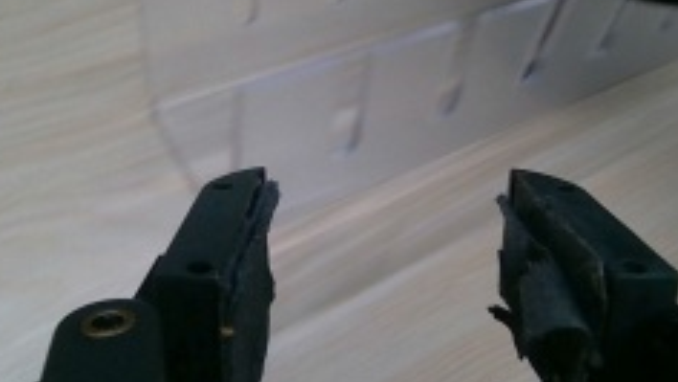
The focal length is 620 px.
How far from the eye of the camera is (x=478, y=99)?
8.57 inches

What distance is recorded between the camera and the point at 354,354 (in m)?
0.185

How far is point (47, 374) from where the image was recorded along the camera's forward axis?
62 mm

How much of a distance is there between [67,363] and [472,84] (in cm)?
16.7

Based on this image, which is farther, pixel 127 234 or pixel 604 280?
pixel 127 234

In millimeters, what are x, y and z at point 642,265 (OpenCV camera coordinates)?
(37, 9, 76)

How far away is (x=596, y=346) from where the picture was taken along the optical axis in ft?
0.250

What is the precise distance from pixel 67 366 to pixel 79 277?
0.132 meters

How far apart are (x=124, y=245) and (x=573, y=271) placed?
5.83 inches

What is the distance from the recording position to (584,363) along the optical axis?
7.7 centimetres

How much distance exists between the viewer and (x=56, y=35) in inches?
9.65

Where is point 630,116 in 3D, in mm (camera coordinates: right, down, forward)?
(129, -33, 275)

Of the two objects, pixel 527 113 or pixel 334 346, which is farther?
pixel 527 113

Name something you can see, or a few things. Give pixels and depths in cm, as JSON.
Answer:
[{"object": "rack", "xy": [374, 61], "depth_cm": 16.4}]

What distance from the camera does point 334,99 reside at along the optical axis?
0.551 ft

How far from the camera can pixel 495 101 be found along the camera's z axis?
8.91 inches

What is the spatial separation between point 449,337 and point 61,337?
0.475ft

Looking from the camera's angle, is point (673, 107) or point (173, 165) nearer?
point (173, 165)
